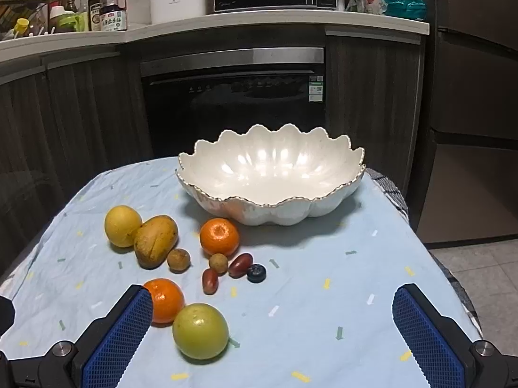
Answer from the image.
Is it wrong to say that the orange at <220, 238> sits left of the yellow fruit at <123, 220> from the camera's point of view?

yes

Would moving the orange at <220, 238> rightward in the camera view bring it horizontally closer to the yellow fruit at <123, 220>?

no

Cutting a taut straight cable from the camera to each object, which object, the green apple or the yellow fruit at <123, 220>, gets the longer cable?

the yellow fruit

